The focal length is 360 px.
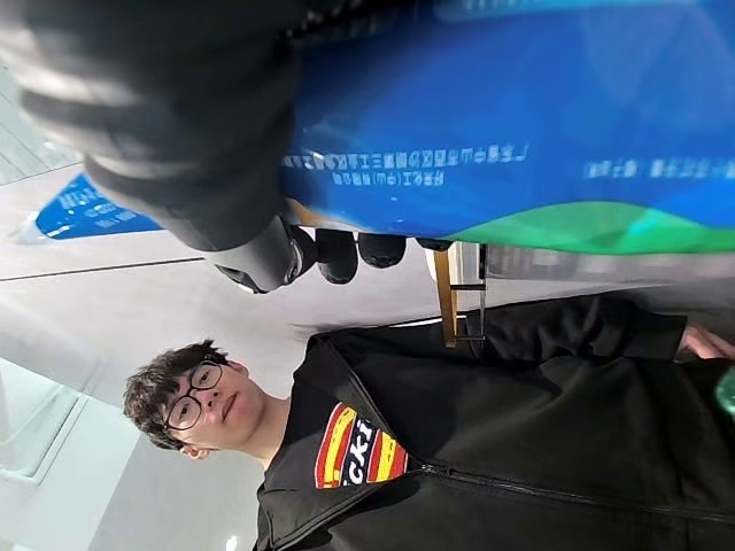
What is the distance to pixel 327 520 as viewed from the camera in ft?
1.447

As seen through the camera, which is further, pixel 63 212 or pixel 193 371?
pixel 193 371

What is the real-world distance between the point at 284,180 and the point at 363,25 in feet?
0.120

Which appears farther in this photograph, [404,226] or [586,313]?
[586,313]

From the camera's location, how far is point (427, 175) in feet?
0.254

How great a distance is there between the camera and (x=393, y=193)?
8.4 cm

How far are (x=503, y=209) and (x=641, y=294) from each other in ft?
1.591

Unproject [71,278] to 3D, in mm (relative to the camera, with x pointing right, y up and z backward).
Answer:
(-506, 27, -664)

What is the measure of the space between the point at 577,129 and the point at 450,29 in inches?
1.13

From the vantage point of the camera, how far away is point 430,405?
431 mm

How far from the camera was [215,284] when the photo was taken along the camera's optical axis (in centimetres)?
60.1

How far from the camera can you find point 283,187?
0.090 m

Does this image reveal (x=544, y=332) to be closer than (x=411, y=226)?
No

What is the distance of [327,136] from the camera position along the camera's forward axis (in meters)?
0.076

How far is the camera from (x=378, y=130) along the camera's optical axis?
0.072 metres

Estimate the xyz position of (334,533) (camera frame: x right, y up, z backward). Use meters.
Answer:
(-0.016, -0.289, -0.436)

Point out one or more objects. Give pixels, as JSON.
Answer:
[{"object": "tube", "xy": [516, 161]}]

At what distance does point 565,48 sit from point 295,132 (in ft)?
0.164
